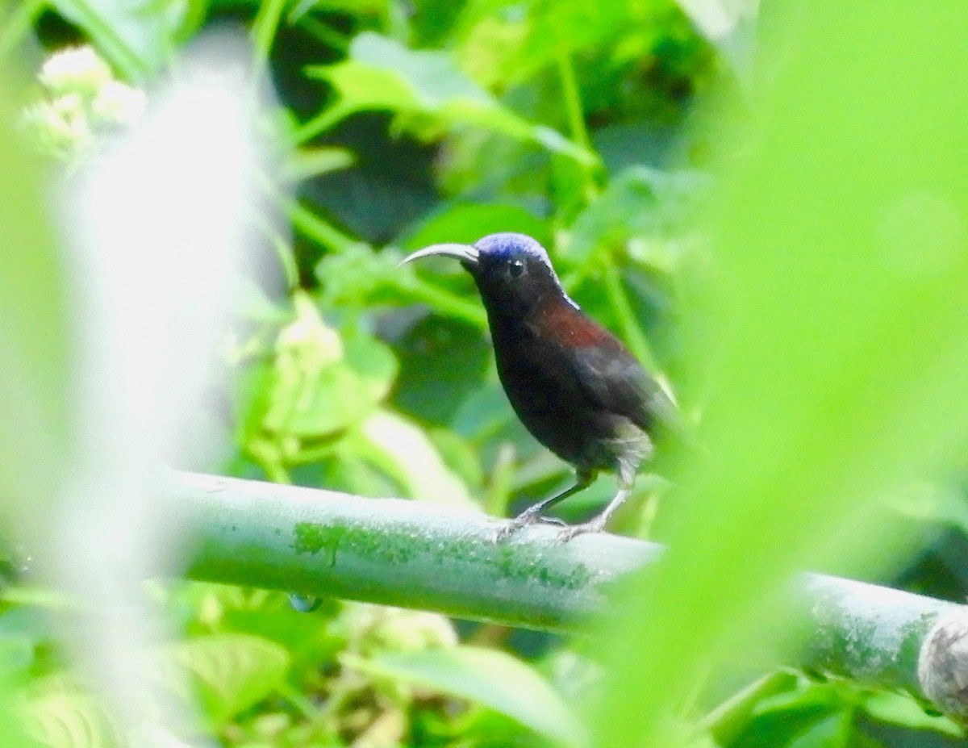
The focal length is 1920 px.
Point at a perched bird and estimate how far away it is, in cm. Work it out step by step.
Position in the image: (561, 370)
Edge pixels: (485, 236), (627, 495)
Span in the image = √((627 − 485)² + (495 − 236)²) = 295 px
Real span ≈ 6.6 cm
Distance from the camera = focal length × real span ÷ span in the image = 1920 × 6.6 ÷ 295 = 43.0 cm
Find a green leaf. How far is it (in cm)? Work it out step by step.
Position in the image: (422, 93)
Edge pixels: (311, 67), (594, 157)
Span in the image = √((594 − 311)² + (157 − 67)²) = 297 px
Real span ≈ 7.0 cm
Distance from the camera = focal length × real span ÷ span in the image = 1920 × 7.0 ÷ 297 = 45.3 cm
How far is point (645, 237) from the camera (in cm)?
44.5
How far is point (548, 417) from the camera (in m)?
0.422
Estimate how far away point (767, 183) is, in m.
0.144
